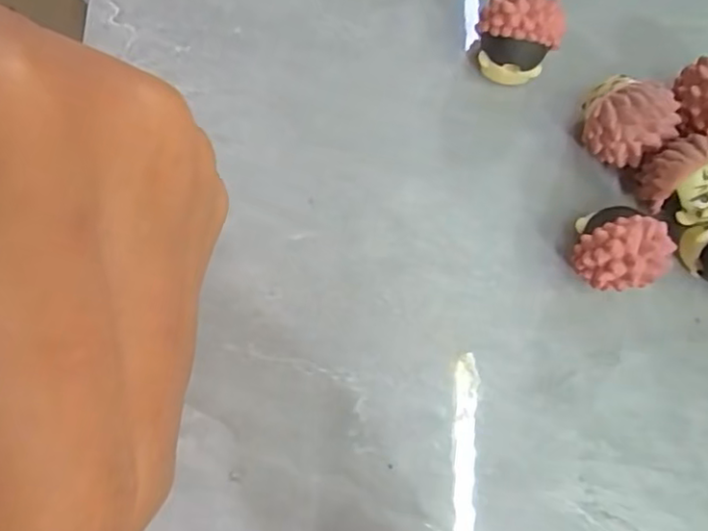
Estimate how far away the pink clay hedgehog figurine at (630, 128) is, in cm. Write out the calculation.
Opposite edges: (581, 121), (680, 120)
True size ≈ 2.3 cm
Size in the image = √((680 - 581)² + (121 - 120)²) = 99 px
Focal length ≈ 630 px
Distance = focal length · true size / size in the image = 630 · 2.3 / 99 = 14.6 cm
